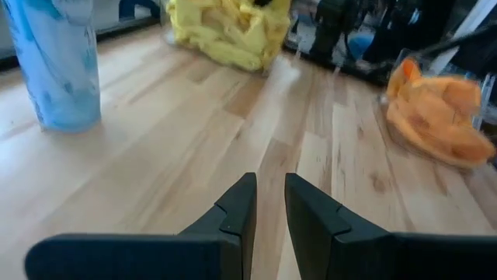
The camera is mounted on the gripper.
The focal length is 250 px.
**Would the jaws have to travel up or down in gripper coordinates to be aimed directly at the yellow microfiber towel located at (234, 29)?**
In gripper coordinates, the vertical direction toward the yellow microfiber towel located at (234, 29) is up.

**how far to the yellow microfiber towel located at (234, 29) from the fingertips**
The gap between the jaw tips and the yellow microfiber towel located at (234, 29) is about 0.411 meters.

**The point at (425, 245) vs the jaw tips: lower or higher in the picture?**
In the picture, the point at (425, 245) appears lower than the jaw tips.

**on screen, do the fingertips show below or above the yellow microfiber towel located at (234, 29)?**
The fingertips appear below the yellow microfiber towel located at (234, 29) in the photo.

